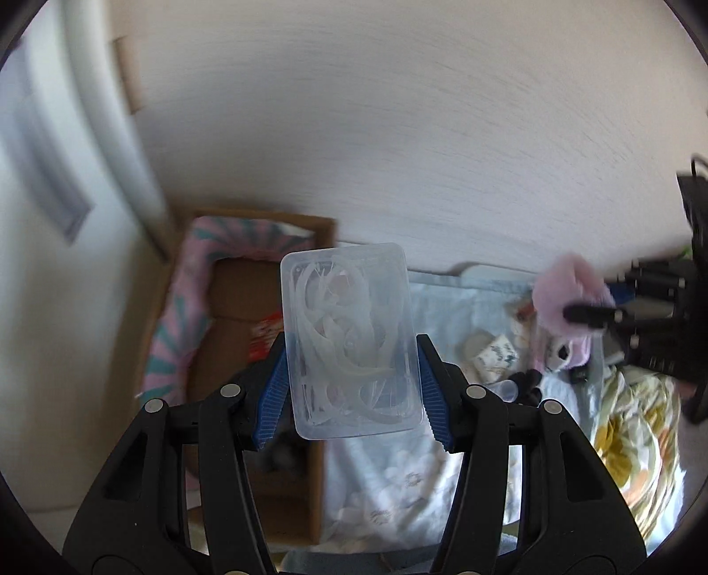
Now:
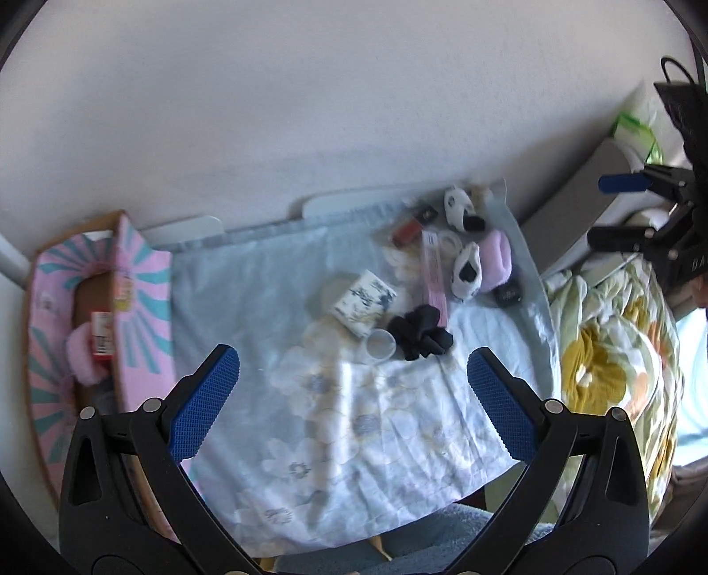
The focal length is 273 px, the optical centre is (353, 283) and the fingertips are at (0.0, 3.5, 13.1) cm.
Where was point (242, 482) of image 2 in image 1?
[362, 484]
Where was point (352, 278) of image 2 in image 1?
[491, 337]
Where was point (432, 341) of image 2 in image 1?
[535, 397]
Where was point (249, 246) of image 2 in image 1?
[418, 287]
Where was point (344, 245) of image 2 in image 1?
[486, 308]
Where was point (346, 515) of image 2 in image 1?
[431, 521]
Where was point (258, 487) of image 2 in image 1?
[376, 489]
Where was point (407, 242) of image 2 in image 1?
[527, 318]
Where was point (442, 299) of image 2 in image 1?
[542, 367]
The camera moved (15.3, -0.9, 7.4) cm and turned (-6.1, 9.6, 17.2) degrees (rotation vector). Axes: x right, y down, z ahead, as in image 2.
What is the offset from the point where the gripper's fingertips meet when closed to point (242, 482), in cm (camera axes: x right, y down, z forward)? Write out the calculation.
Same point in image 1: (362, 484)
Lens distortion: too large to triangulate
Depth ~ 21.5 cm
Right of the camera ~ -11.9 cm
Down from the camera ~ 21.2 cm
From the fingertips = (right, down, depth) - fingertips = (-11.9, 21.2, 21.5) - (0.0, 3.5, 13.1) = (-11.9, 17.7, 8.4) cm
Between the fingers? no
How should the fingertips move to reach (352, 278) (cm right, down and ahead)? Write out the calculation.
Same point in image 1: (491, 337)
Lens distortion: too large to triangulate
Depth ~ 35.5 cm
Right of the camera = (x - centre x) * depth / focal length = (352 - 353) * 35.5 / 273 = -0.1 cm
Down from the camera = (y - centre y) * depth / focal length = (278 - 283) * 35.5 / 273 = -0.7 cm
From the fingertips = (right, down, depth) - fingertips = (-0.1, -0.7, 35.5) - (0.0, 3.5, 13.1) = (-0.1, -4.2, 22.4) cm
Between the fingers? no
